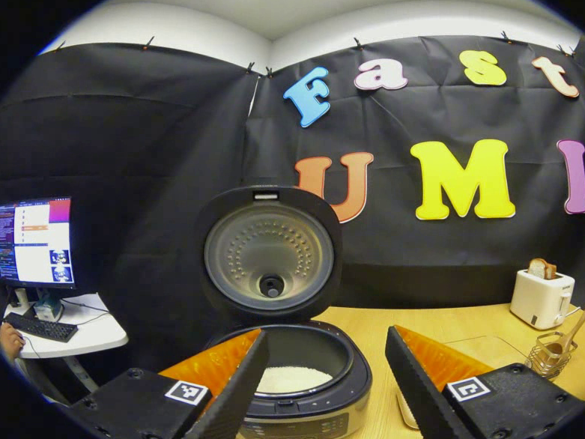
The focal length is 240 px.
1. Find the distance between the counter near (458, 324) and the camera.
48 cm.
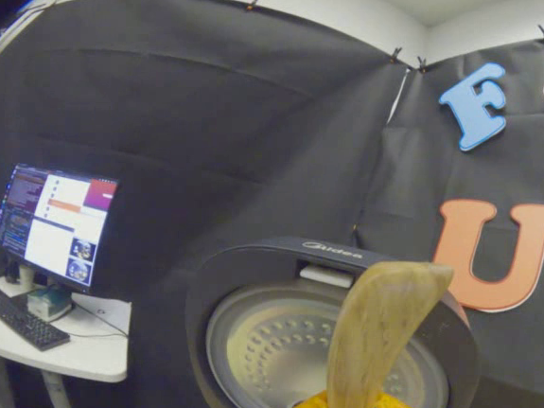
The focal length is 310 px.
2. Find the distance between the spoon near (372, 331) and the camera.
8 cm.
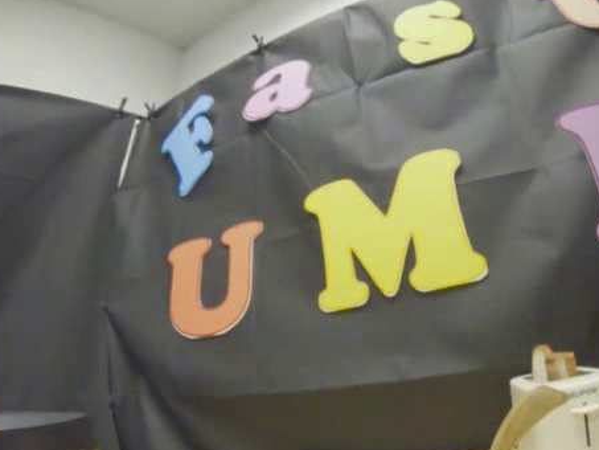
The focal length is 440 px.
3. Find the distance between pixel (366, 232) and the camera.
90 cm.
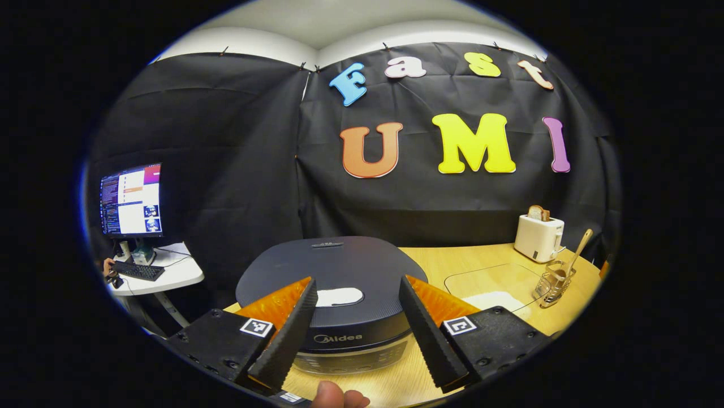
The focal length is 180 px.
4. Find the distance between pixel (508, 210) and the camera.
53 cm.
